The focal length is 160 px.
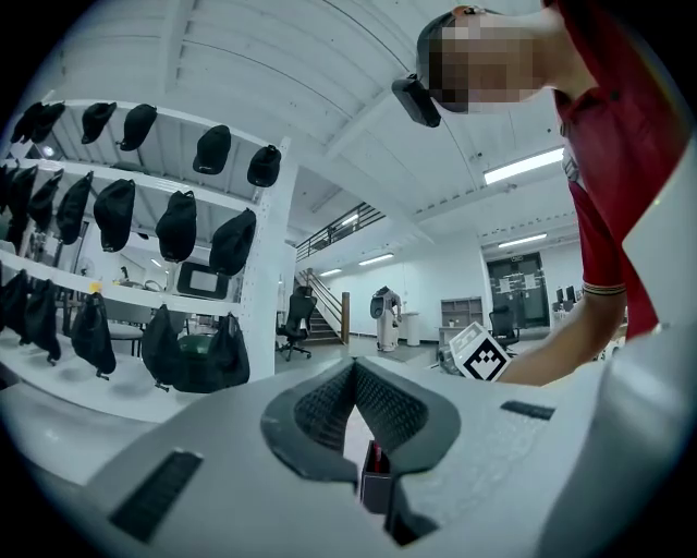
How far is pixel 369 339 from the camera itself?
4.259m

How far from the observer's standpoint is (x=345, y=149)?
172.2 centimetres

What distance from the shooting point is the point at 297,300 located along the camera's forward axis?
242.5 cm

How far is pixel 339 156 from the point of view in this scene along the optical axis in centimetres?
180.5

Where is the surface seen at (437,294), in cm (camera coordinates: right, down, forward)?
(200.7, 39.3, 353.1)

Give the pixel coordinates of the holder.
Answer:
(376,486)

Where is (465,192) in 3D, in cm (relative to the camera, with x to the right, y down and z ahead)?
(192.8, -143.1, 224.3)

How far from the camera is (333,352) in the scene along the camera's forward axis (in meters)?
2.938

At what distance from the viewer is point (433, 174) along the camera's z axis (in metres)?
2.008

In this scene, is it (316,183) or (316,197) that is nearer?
(316,183)

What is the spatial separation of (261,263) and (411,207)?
2768mm

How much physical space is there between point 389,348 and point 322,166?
3285 millimetres

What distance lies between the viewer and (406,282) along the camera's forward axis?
13.396 feet

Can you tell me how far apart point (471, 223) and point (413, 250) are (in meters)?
1.533

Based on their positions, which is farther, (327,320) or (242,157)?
(327,320)

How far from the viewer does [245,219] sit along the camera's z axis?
542 millimetres

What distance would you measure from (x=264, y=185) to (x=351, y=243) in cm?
361.7

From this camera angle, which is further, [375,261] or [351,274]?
[351,274]

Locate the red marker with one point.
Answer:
(378, 455)
